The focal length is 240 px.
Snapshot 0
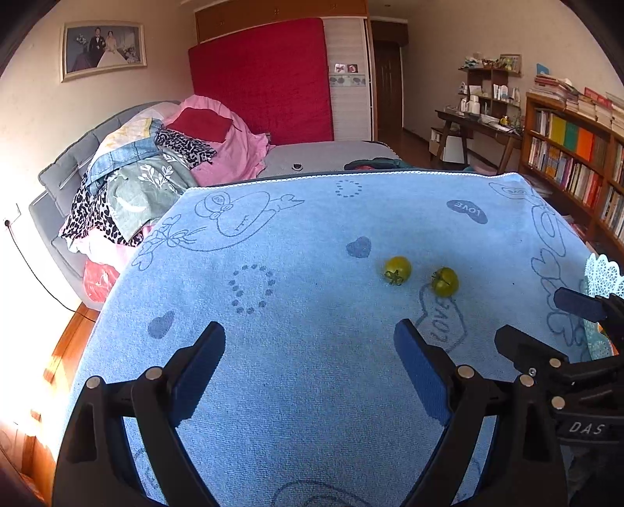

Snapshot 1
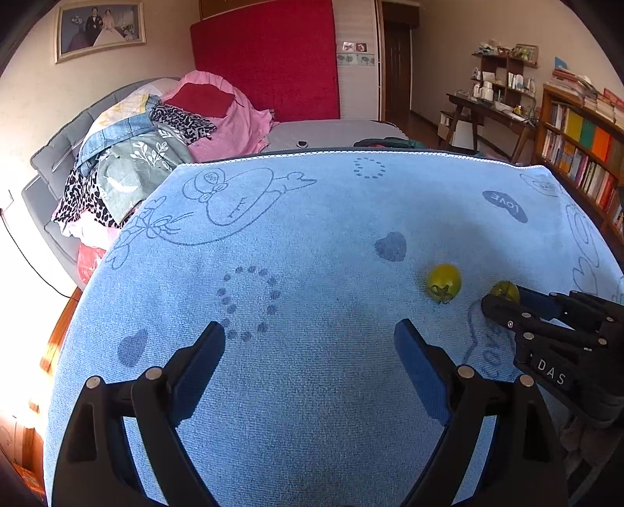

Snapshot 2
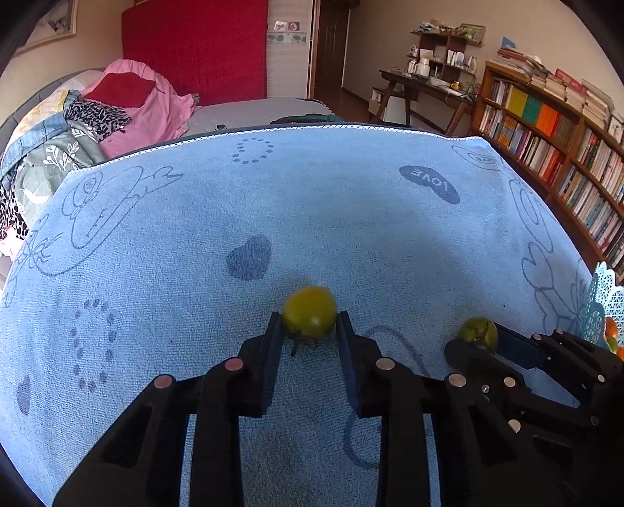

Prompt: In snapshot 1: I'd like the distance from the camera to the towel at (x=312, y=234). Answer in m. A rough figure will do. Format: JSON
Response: {"estimate_m": 0.22}

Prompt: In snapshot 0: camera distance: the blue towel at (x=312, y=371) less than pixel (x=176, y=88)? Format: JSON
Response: {"estimate": true}

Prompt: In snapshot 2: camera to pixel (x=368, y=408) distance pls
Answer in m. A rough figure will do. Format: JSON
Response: {"estimate_m": 0.07}

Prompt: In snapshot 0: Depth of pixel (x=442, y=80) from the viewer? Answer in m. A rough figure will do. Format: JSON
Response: {"estimate_m": 2.37}

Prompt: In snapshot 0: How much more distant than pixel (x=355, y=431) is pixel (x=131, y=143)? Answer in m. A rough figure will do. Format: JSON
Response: {"estimate_m": 0.64}

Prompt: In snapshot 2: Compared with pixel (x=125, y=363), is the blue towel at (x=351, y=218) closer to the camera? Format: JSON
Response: {"estimate": false}

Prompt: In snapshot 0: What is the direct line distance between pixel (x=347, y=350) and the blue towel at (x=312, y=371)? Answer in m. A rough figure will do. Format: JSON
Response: {"estimate_m": 0.03}

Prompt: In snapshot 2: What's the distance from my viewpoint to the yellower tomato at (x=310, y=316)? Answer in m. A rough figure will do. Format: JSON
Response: {"estimate_m": 0.11}

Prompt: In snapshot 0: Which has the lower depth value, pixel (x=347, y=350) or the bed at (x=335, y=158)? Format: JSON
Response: {"estimate": "pixel (x=347, y=350)"}

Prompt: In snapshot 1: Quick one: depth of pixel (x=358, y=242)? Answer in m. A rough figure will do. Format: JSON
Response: {"estimate_m": 0.21}

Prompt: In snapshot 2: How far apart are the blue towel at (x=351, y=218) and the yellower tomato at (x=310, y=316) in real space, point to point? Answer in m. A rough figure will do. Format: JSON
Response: {"estimate_m": 0.11}

